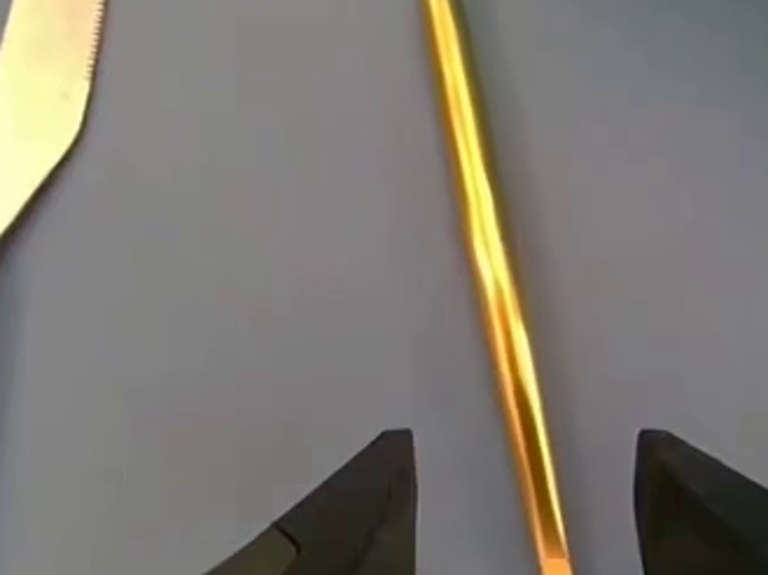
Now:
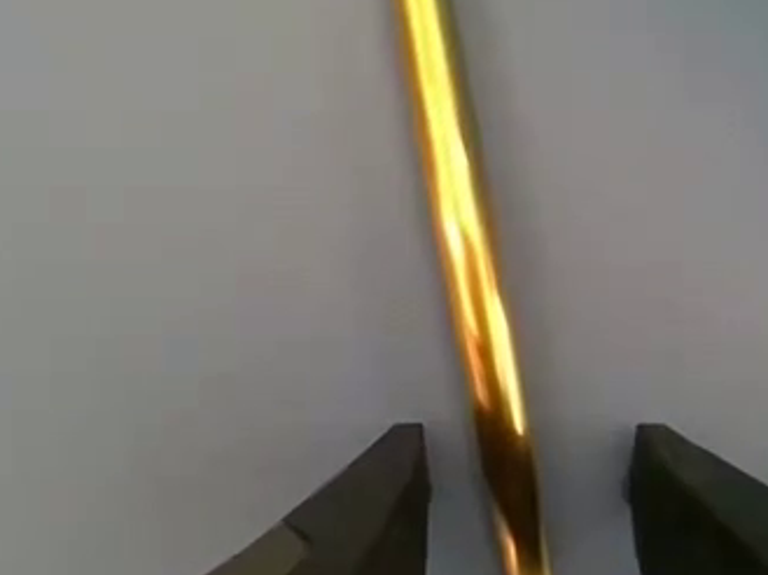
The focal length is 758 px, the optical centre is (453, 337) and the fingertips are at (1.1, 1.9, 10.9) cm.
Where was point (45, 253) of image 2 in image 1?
[177, 288]
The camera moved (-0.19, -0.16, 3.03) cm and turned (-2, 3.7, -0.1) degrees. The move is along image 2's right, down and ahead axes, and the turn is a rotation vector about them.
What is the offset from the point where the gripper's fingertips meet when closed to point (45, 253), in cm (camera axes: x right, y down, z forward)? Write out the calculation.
Same point in image 1: (177, 288)
Lens distortion: small
Without the rotation = (177, 288) rotated by (2, -3.7, 0.1) degrees = (119, 259)
Shift in x = 119 − 45 = 74 px
Pixels from centre = 119 − 453 = -334 px
Depth = (focal length × move right − pixels from centre × move ahead) / shift = (758 × (-0.19) − (-334) × 3.03) / 74 = (-144.02 − (-1012.02)) / 74 = 868 / 74 = 11.7 cm
Right of the camera = (x − centre x) × depth / focal length = (45 − 453) × 11.7 / 758 = -6.3 cm
Down from the camera = (y − centre y) × depth / focal length = (253 − 337) × 11.7 / 758 = -1.3 cm
Offset = (right, down, depth) − fingertips = (-6.3, -1.3, 11.7) − (1.1, 1.9, 10.9) = (-7.4, -3.2, 0.8) cm
Would the fingertips close on that exact spot? no
